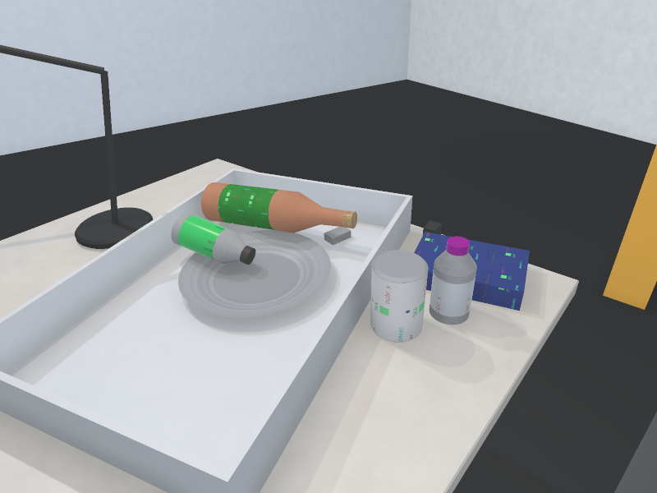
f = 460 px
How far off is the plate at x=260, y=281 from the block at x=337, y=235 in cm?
17.7 cm

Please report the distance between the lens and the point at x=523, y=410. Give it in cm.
126.7 cm

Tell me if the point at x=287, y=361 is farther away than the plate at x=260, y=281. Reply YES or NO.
NO

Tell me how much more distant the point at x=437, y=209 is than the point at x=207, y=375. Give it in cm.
168.9 cm

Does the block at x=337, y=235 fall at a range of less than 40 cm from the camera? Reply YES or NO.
NO

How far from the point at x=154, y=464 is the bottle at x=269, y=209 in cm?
47.4 cm

